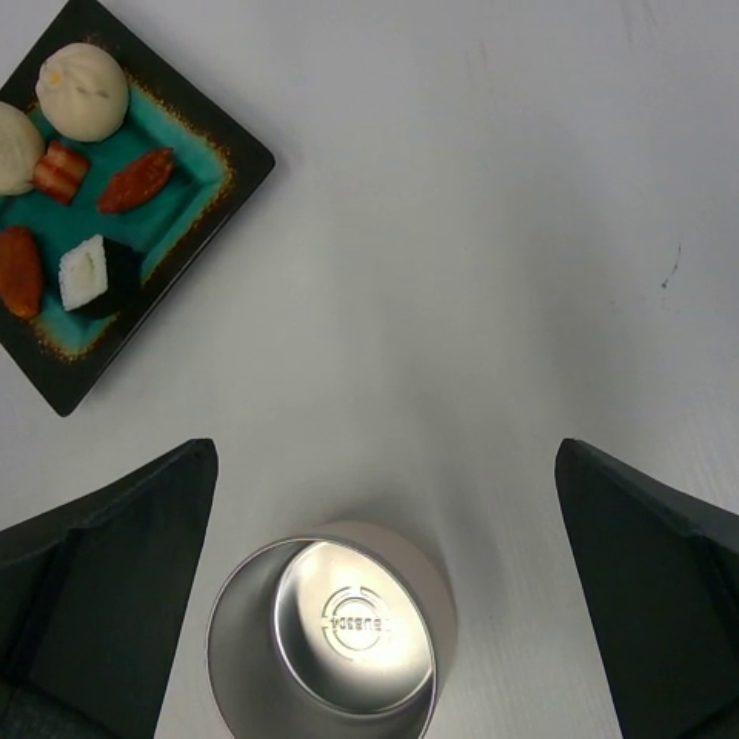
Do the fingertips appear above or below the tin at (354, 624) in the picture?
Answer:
Above
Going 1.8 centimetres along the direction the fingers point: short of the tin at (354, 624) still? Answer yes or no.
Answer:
Yes
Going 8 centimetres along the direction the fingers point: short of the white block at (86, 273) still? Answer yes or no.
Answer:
Yes
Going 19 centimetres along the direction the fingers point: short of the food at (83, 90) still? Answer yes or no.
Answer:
Yes
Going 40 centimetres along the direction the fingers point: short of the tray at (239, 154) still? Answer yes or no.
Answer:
No
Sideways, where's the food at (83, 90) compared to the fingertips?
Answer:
7 inches to the left
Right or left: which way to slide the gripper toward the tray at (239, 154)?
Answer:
Left
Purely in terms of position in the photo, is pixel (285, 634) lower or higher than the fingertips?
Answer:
Lower
